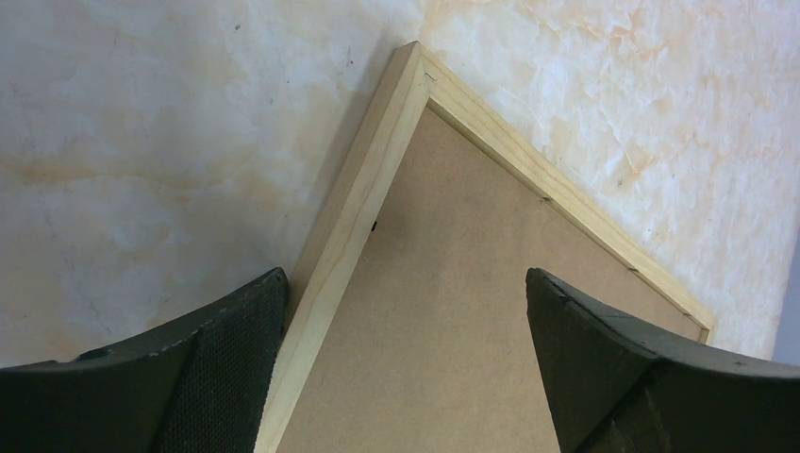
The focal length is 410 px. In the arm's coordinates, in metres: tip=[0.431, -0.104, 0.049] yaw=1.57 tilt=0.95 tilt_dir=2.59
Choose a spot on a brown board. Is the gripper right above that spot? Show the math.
Brown board: pixel (424, 384)
Going straight down, the gripper lands at: (372, 268)
Error right in the picture ≈ 0.030 m
Error up in the picture ≈ -0.060 m
Picture right, in the arm's axes = (cos(yaw), sin(yaw)) = (cos(1.57), sin(1.57)) = (0.001, 1.000)
Picture up, in the arm's axes = (-sin(yaw), cos(yaw)) = (-1.000, 0.001)
Move = error right × picture right + error up × picture up = 0.030 × (0.001, 1.000) + (-0.060) × (-1.000, 0.001) = (0.060, 0.030) m
Target = tip + move = (0.431, -0.104) + (0.060, 0.030) = (0.491, -0.074) m
Distance to move = √(0.060² + 0.030²) = 0.067 m
Lined up (within 0.02 m)? 0.067 ≥ 0.02, so no
